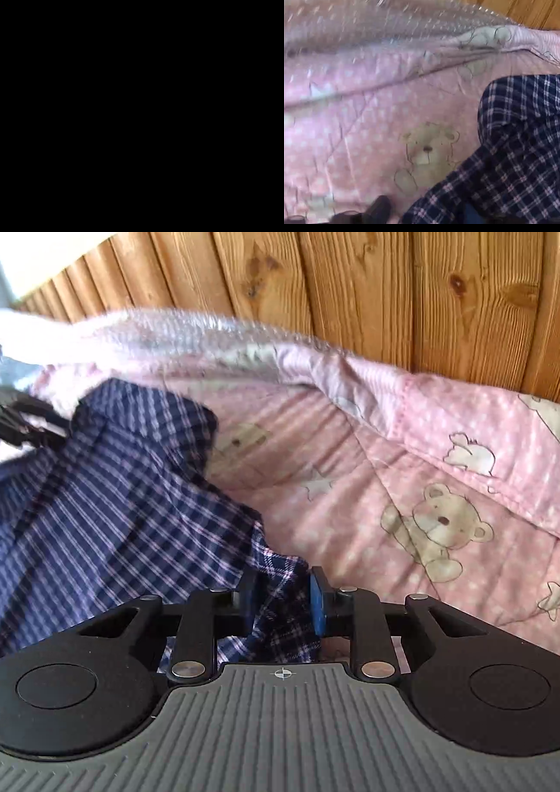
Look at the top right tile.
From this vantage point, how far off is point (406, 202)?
157 millimeters.
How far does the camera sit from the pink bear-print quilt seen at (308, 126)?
168 millimeters.
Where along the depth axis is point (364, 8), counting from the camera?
168 millimeters.
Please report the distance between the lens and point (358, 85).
190 millimeters.
